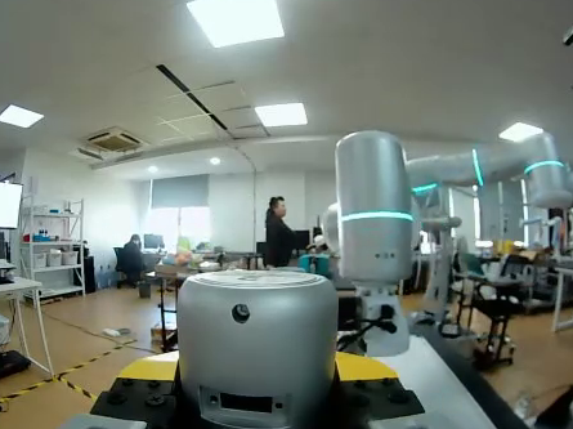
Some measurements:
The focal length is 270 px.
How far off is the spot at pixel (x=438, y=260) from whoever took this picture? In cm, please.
209.9 cm
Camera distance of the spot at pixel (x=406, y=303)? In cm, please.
382.2 cm
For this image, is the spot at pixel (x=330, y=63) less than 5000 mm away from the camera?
yes
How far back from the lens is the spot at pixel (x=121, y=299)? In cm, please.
376.2 cm
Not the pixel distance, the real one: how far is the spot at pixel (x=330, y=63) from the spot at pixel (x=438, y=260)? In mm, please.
2038 mm
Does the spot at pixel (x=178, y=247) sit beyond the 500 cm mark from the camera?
no
